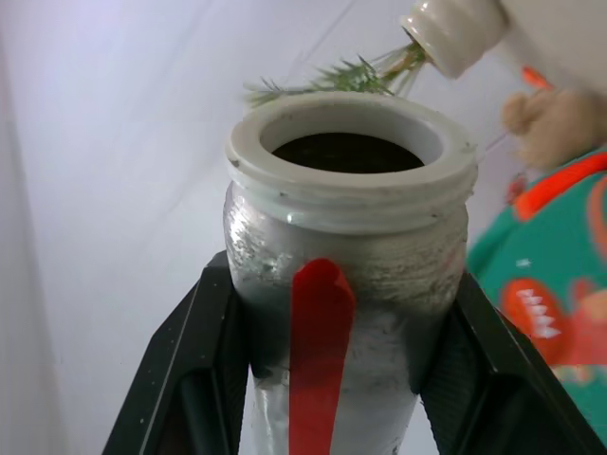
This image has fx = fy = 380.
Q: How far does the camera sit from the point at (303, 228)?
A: 5.7 centimeters.
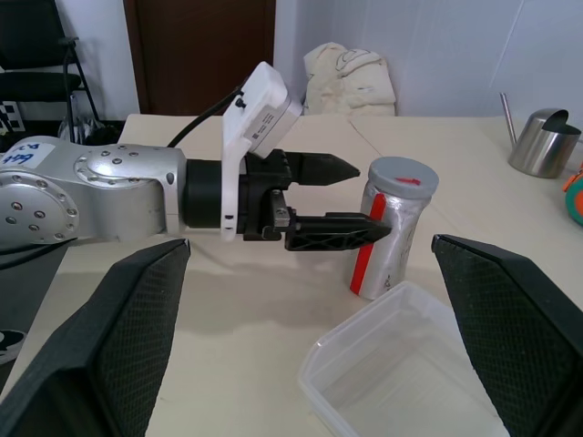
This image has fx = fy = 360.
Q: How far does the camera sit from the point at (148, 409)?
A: 7.3 centimeters.
